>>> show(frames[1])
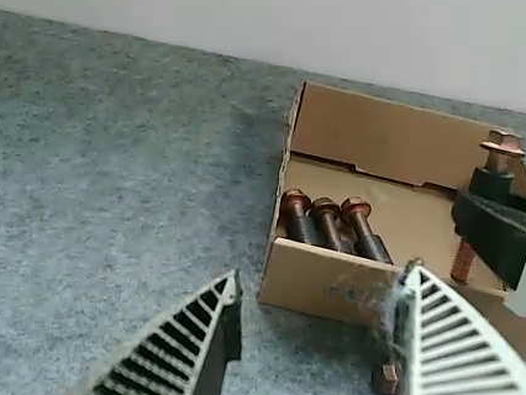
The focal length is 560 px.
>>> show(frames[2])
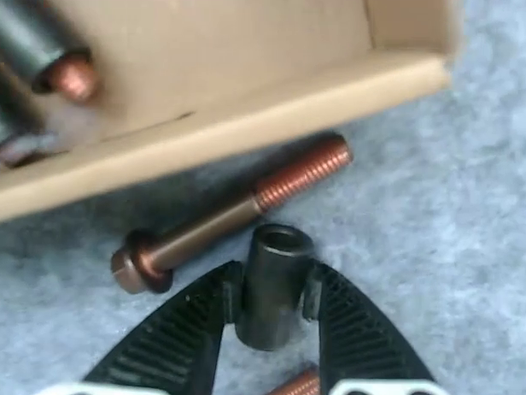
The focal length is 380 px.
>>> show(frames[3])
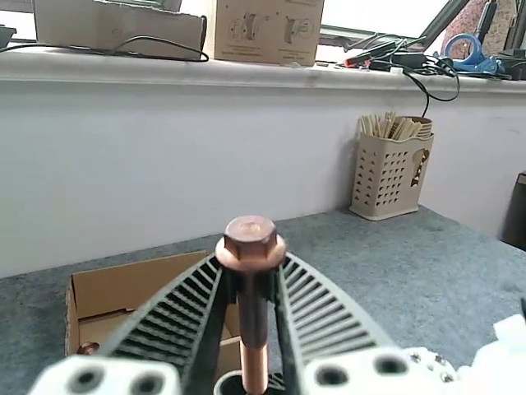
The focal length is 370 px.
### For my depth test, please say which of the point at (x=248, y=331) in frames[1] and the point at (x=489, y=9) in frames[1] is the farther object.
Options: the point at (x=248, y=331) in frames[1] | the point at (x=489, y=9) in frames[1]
the point at (x=489, y=9) in frames[1]

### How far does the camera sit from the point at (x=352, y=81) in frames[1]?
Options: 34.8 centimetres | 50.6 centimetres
50.6 centimetres

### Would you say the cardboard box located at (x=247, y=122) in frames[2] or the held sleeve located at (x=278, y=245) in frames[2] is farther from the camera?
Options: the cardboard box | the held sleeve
the held sleeve

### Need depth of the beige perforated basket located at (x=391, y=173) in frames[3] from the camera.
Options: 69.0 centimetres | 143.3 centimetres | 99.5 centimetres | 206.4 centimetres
69.0 centimetres

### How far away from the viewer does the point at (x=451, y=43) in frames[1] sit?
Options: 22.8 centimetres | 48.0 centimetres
48.0 centimetres

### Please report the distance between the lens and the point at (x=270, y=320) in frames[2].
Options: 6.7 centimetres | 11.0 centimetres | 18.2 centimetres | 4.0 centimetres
11.0 centimetres

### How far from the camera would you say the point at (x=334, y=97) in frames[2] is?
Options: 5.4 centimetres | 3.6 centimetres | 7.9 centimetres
5.4 centimetres

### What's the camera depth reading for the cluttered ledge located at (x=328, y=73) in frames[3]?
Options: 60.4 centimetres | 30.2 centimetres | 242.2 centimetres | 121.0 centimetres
60.4 centimetres

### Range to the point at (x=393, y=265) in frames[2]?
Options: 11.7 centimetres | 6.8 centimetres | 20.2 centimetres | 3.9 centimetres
11.7 centimetres

